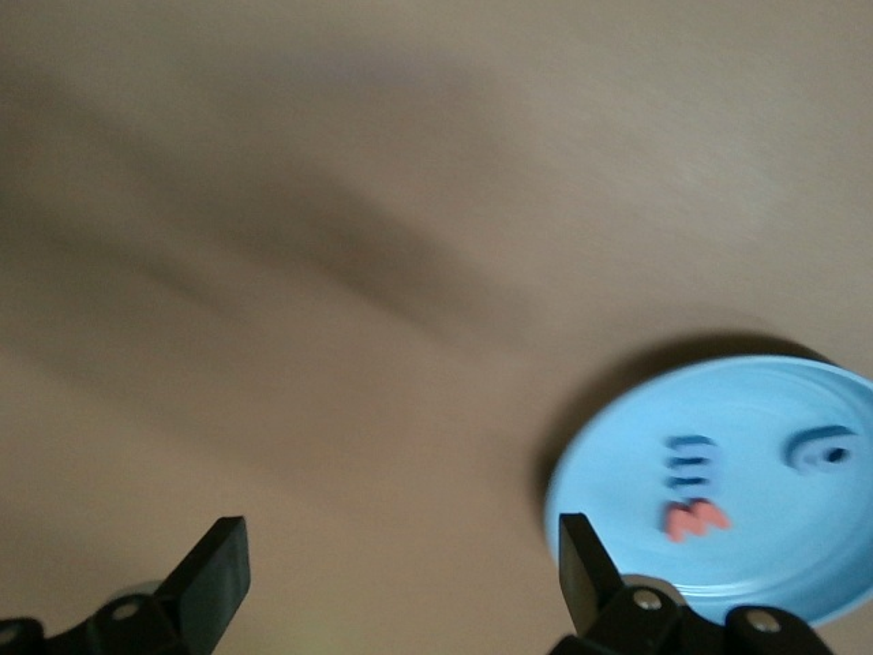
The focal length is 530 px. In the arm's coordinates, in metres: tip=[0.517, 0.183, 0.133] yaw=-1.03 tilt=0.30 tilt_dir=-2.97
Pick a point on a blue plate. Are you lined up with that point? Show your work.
Blue plate: pixel (750, 442)
Where the gripper would land: (444, 346)
Offset right in the image: about 0.170 m
Offset up in the image: about -0.052 m
Image right, in the arm's axes = (cos(yaw), sin(yaw)) = (cos(-1.03), sin(-1.03)) = (0.515, -0.857)
Image up, in the arm's axes = (-sin(yaw), cos(yaw)) = (0.857, 0.515)
Move = offset right * image right + offset up * image up = 0.170 * (0.515, -0.857) + (-0.052) * (0.857, 0.515) = (0.043, -0.172) m
Goal = tip + move = (0.517, 0.183) + (0.043, -0.172) = (0.560, 0.011) m
Distance to move = sqrt(0.043^2 + (-0.172)^2) = 0.177 m
Lined up (within 0.02 m)? 0.177 >= 0.02, so no
